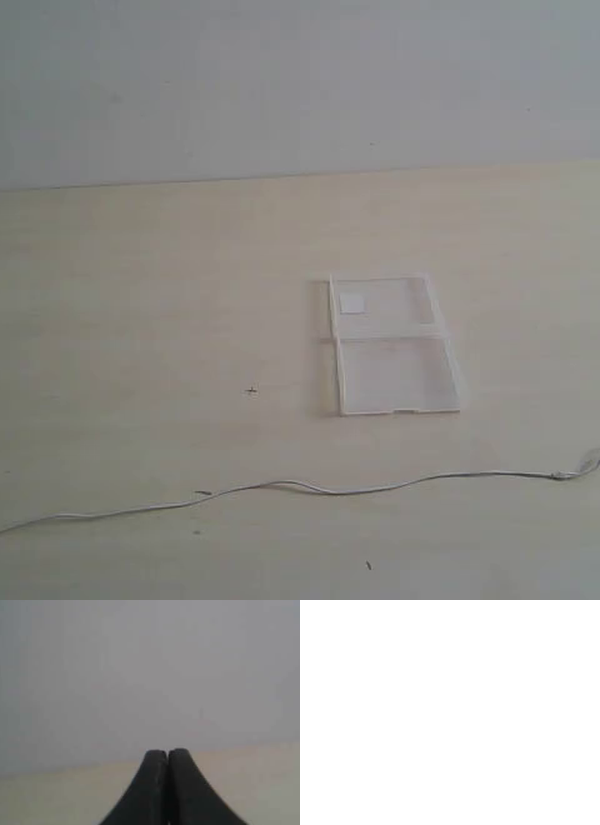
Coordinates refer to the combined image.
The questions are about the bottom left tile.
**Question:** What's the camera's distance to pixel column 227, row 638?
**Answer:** Around 20.9 inches.

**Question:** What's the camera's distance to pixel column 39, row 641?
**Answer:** Around 20.2 inches.

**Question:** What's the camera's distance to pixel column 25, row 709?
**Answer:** Around 21.9 inches.

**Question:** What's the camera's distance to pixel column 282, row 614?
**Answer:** Around 20.5 inches.

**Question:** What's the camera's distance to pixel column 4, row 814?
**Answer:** Around 20.9 inches.

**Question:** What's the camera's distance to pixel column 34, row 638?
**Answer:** Around 20.1 inches.

